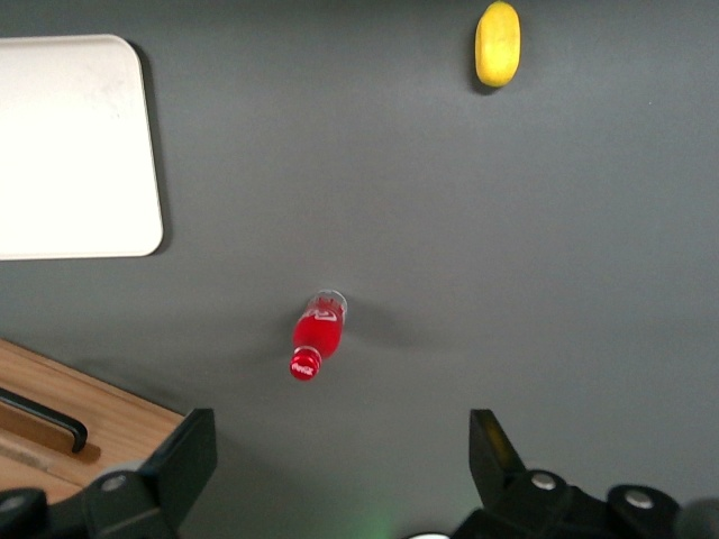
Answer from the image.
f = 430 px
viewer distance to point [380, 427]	63.3 cm
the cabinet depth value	50.4 cm
